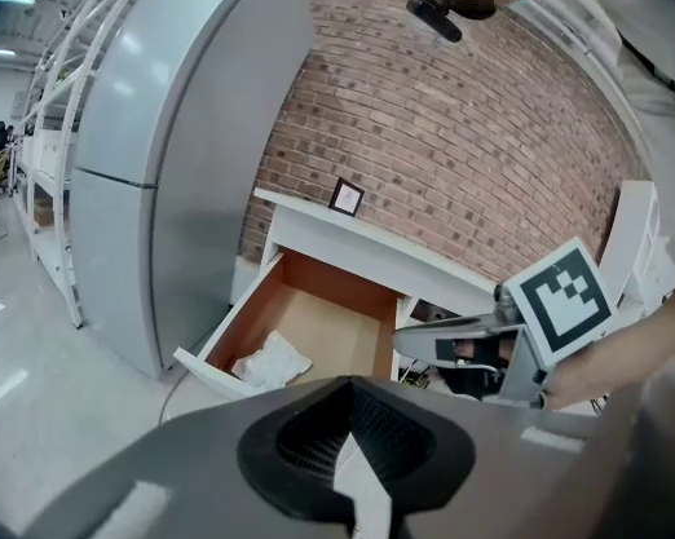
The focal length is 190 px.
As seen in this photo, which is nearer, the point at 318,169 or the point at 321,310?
the point at 321,310

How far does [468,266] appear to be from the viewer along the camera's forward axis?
87.0cm

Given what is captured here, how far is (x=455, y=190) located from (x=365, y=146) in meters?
0.457

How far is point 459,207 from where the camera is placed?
80.3 centimetres

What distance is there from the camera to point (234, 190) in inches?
27.79

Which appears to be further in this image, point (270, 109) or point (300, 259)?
point (270, 109)

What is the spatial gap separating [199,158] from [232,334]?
0.503m

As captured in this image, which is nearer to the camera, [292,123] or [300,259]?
[300,259]

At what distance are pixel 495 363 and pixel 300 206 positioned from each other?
310 millimetres

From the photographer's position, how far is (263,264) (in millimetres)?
396

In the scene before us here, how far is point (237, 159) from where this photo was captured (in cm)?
63.2

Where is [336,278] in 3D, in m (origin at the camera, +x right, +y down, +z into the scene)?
(-0.002, 0.021, 0.461)

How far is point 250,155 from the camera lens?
0.696 meters

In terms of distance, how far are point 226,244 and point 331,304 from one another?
0.600 metres

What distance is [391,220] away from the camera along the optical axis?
0.860 m

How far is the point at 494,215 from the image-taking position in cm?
78.6

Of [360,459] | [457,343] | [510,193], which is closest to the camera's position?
[457,343]

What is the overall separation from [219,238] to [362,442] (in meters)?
0.839

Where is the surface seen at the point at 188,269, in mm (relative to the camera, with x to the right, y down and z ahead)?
(-517, -7, 592)

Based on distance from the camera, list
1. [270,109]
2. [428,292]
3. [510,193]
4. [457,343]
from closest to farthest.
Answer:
[457,343] < [428,292] < [270,109] < [510,193]

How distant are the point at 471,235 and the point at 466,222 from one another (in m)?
0.071

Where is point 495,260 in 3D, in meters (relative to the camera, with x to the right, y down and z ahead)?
(0.828, -0.061, 0.843)

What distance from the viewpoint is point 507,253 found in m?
0.825
